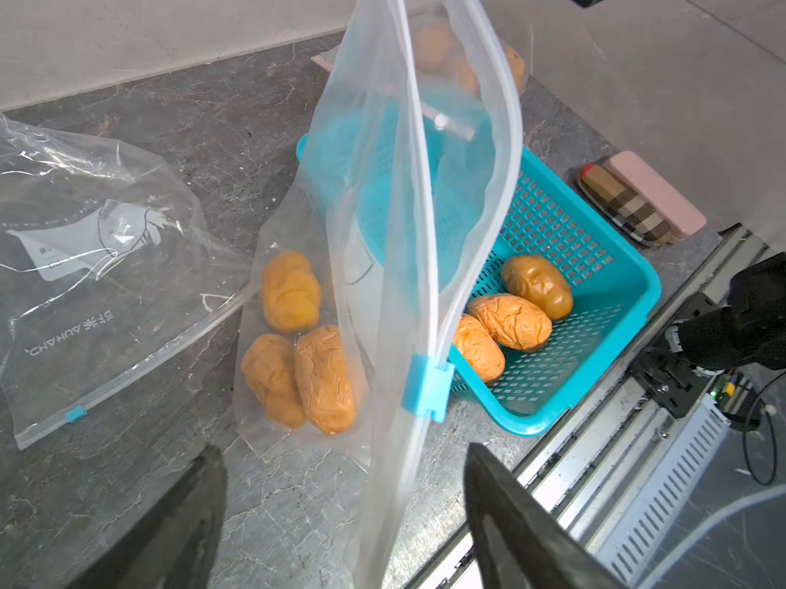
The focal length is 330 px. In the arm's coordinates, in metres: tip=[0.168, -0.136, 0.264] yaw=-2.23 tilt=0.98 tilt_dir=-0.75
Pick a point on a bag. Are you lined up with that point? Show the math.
Bag: pixel (63, 222)
Spot straight below the gripper: (310, 475)
Error right in the picture ≈ -0.291 m
Error up in the picture ≈ 0.235 m
Picture right, in the arm's axes = (cos(yaw), sin(yaw)) = (cos(-2.23), sin(-2.23)) = (-0.612, -0.790)
Picture up, in the arm's axes = (-sin(yaw), cos(yaw)) = (0.790, -0.612)
Move = error right * picture right + error up * picture up = -0.291 * (-0.612, -0.790) + 0.235 * (0.790, -0.612) = (0.364, 0.086) m
Target = tip + move = (0.168, -0.136) + (0.364, 0.086) = (0.532, -0.050) m
Distance to move = sqrt(0.364^2 + 0.086^2) = 0.374 m
Lined up (within 0.02 m)? 0.374 >= 0.02, so no
